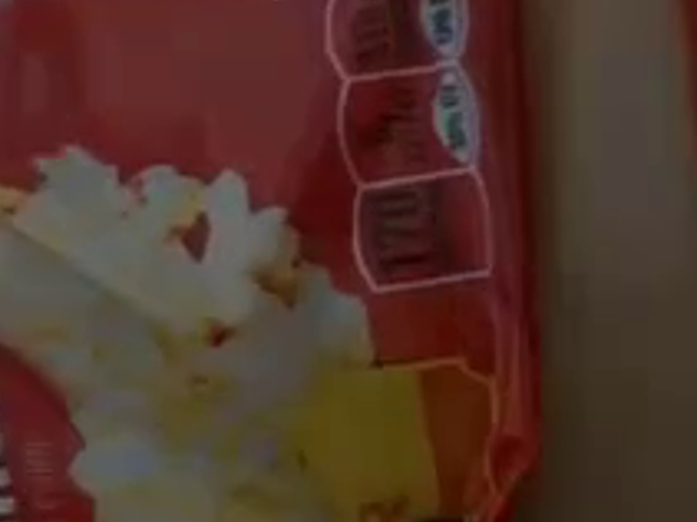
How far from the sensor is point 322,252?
4.60 inches

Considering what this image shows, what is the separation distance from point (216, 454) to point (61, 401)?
20 millimetres

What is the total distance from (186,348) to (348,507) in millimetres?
26

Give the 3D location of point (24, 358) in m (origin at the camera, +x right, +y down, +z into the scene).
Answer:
(-0.038, 0.012, 0.127)

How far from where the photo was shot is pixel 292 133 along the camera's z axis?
119mm

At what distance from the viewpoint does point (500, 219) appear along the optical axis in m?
0.11

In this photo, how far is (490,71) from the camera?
0.11 m

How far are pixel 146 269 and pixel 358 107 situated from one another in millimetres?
30

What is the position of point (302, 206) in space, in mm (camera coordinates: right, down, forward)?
(-5, -6, 118)

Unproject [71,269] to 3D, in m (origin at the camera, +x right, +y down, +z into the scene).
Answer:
(-0.032, 0.001, 0.126)

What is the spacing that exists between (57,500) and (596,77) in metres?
0.08

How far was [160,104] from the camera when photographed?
0.412ft

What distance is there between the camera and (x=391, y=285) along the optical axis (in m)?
0.11

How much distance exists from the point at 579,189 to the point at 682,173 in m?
0.01

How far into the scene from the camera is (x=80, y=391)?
0.12 meters

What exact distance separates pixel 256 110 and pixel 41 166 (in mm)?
28

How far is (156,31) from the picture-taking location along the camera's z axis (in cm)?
12.7

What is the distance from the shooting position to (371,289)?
0.11 meters
